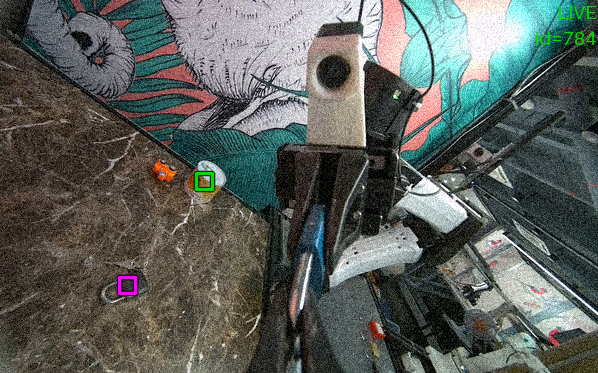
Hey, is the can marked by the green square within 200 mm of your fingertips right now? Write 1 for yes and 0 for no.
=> 0
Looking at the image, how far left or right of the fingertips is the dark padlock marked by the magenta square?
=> Left by 225 mm
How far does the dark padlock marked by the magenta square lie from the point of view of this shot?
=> 290 mm
